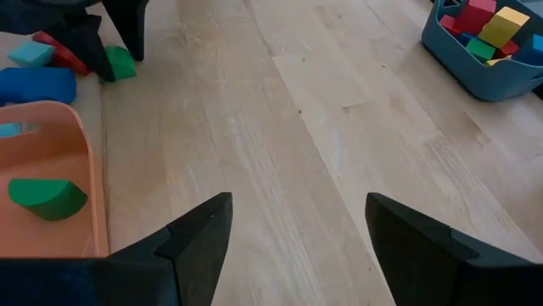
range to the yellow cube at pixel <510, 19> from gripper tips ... 0.363 meters
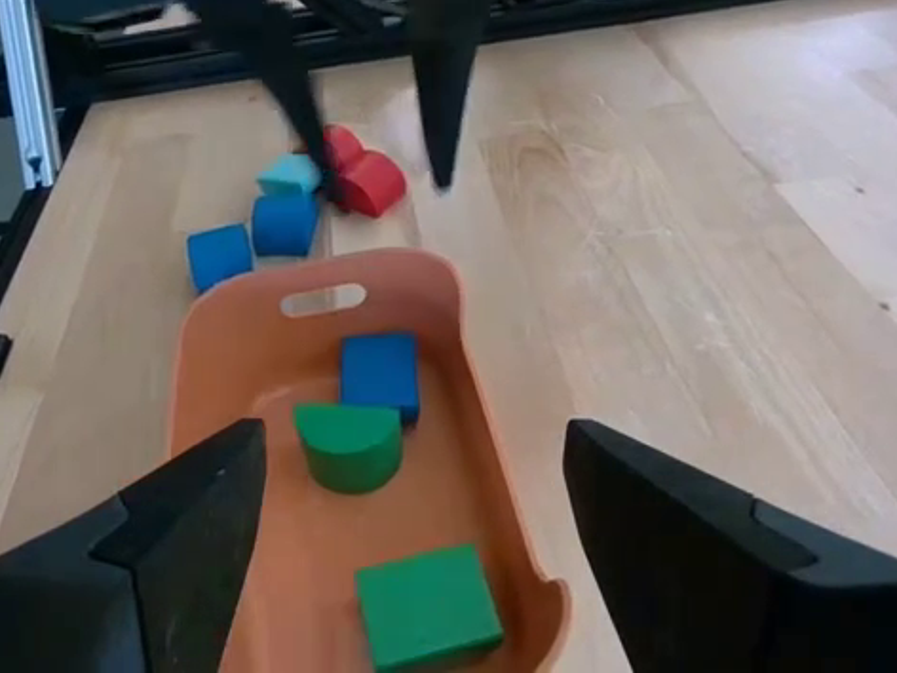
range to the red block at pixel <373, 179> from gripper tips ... 0.249 meters
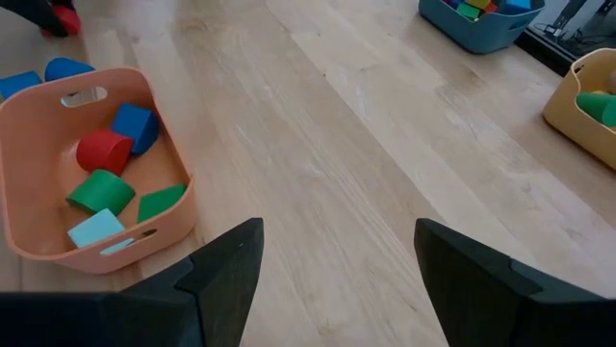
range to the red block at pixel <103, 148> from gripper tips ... 0.224 meters
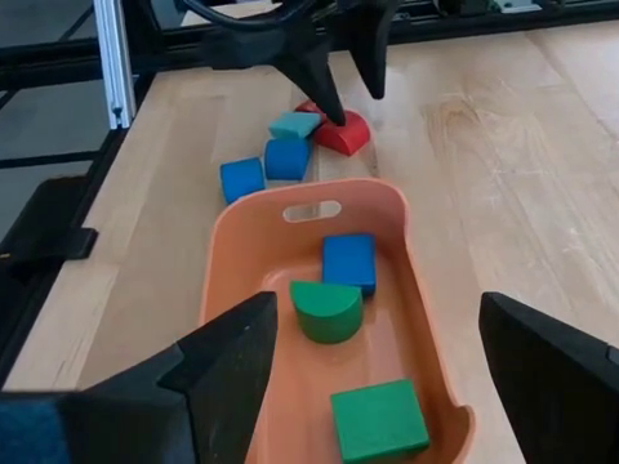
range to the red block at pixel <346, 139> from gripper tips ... 0.242 meters
